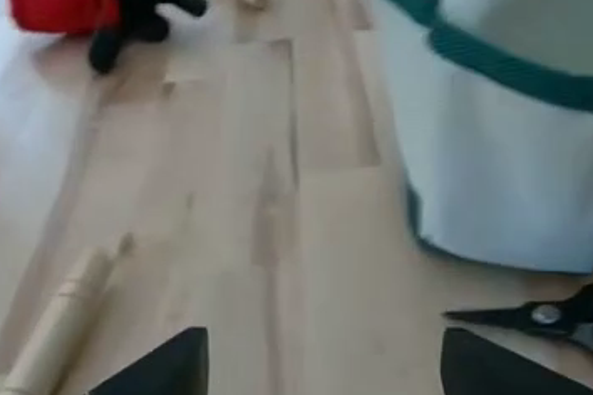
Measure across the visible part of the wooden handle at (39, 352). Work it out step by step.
Physical size ≈ 1.7 cm
Endpoints: (26, 345), (65, 367)
Apparent size = sqrt((65 - 26)^2 + (367 - 345)^2) = 45 px
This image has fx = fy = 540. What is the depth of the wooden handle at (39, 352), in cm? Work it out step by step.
Distance = focal length * physical size / apparent size = 540 * 1.7 / 45 = 20.4 cm
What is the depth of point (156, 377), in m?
0.082
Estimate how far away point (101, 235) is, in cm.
26.9
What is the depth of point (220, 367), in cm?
20.9
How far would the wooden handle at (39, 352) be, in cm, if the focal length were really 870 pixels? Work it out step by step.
Distance = focal length * physical size / apparent size = 870 * 1.7 / 45 = 32.9 cm
